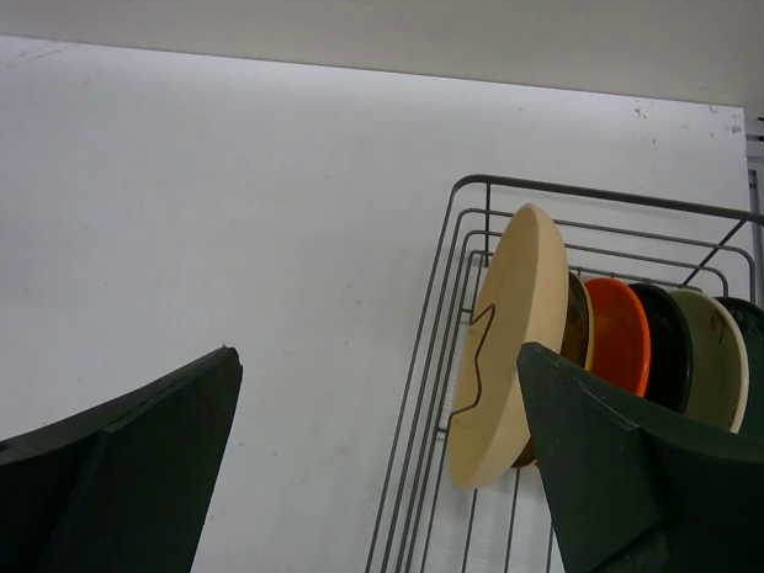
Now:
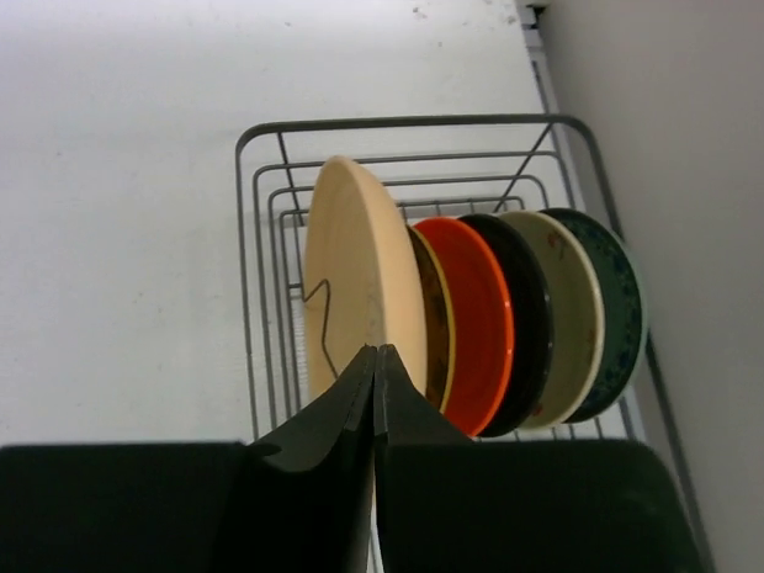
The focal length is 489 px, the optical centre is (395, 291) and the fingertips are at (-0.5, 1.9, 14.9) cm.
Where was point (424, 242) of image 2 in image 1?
[586, 295]
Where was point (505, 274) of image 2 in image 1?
[653, 340]
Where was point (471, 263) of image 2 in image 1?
[625, 324]
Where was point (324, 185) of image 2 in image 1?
[514, 227]
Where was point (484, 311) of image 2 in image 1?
[626, 370]
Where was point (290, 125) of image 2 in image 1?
[499, 179]
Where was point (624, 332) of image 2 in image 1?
out of view
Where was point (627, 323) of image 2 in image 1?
out of view
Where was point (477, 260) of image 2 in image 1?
[631, 322]
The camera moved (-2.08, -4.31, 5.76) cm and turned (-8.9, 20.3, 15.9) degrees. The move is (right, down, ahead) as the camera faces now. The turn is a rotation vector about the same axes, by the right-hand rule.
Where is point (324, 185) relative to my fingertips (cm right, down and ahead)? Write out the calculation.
Match in image 1: (514, 227)
Lens distortion: small
Corrected for the turn = (514, 227) rotated by (8.9, -20.3, -15.9) degrees = (308, 142)
Parallax in y = 142 - 185 = -43 px
Pixels from centre = 142 - 291 = -149 px
Depth = (focal length × move down - pixels from centre × move ahead) / parallax = (489 × (-4.31) - (-149) × 5.76) / (-43) = (-2107.59 - (-858.24)) / (-43) = -1249.35 / (-43) = 29.1 cm
Right of the camera = (x - centre x) × depth / focal length = (324 - 395) × 29.1 / 489 = -4.2 cm
Down from the camera = (y - centre y) × depth / focal length = (185 - 291) × 29.1 / 489 = -6.3 cm
Offset = (right, down, depth) - fingertips = (-4.2, -6.3, 29.1) - (-0.5, 1.9, 14.9) = (-3.7, -8.2, 14.2) cm
Is that point where the fingertips would close? no
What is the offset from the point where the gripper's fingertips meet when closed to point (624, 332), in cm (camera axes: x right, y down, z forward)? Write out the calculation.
Match in image 1: out of view, so can't triangulate
Depth by eye ≈ 28.8 cm
Right of the camera = (x - centre x) × depth / focal length = (624 - 395) × 28.8 / 489 = 13.5 cm
Down from the camera = (y - centre y) × depth / focal length = (332 - 291) × 28.8 / 489 = 2.4 cm
Offset = (right, down, depth) - fingertips = (13.5, 2.4, 28.8) - (-0.5, 1.9, 14.9) = (14.0, 0.5, 13.9) cm
Is that point where the fingertips would close? no
